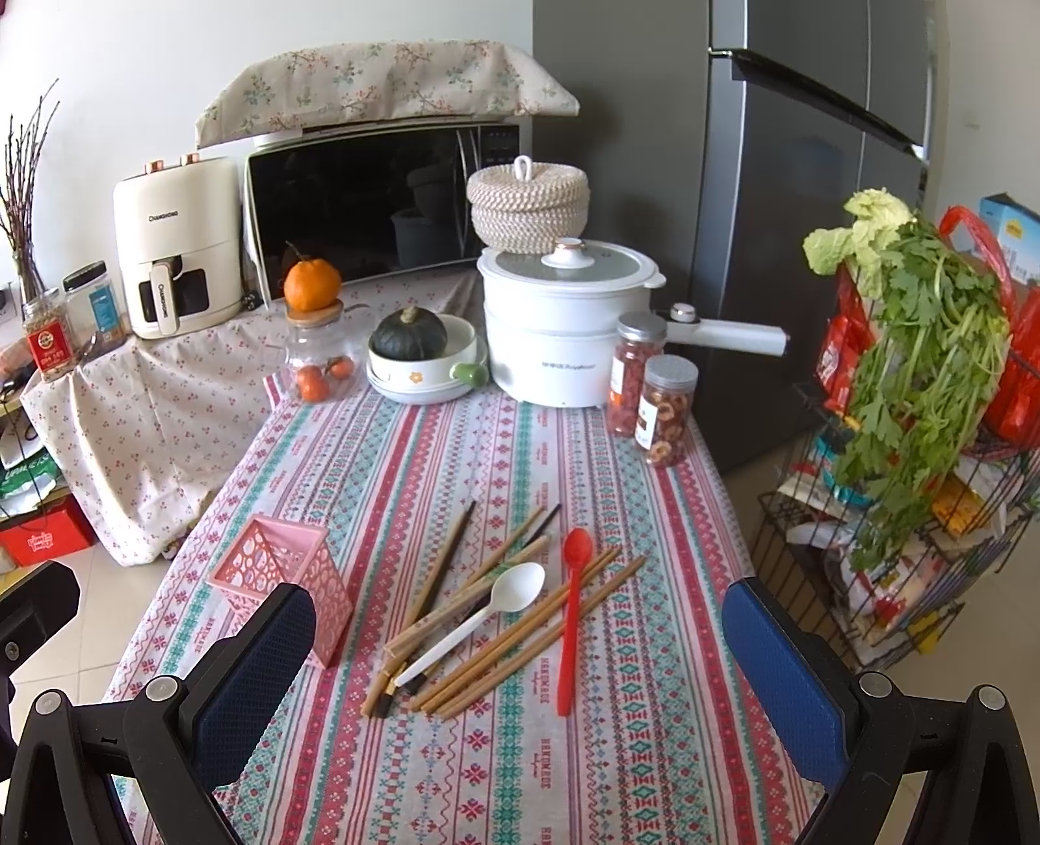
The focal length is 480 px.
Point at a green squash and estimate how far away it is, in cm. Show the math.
Position in the image: (423, 357)
Edge pixels: (372, 333), (446, 333)
Size in the image = 446 − 372 = 74 px
Physical size ≈ 10.4 cm
Distance from the camera = focal length × physical size / size in the image = 480 × 10.4 / 74 = 67.5 cm
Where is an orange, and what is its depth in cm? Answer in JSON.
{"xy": [312, 285], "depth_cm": 59.0}
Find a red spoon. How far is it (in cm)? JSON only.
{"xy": [572, 618], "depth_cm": 38.2}
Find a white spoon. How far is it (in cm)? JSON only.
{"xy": [481, 618], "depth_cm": 37.5}
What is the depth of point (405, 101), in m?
0.590
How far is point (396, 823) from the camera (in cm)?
23.8
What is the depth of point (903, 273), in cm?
24.0
